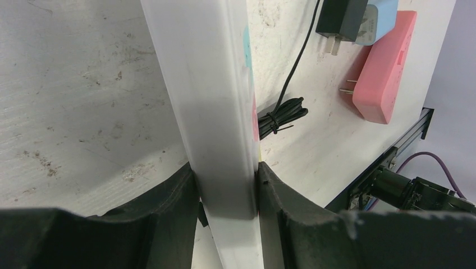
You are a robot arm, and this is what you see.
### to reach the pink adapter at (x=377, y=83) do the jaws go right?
yes

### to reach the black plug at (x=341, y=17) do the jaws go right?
yes

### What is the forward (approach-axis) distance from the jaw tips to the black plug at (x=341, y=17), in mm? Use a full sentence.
Along the tool axis, the black plug at (x=341, y=17) sits beyond the tool tip by 134 mm.

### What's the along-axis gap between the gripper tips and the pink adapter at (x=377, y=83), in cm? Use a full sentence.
Only counting the approach direction, the pink adapter at (x=377, y=83) is forward of the fingertip plane by 13.1 cm.

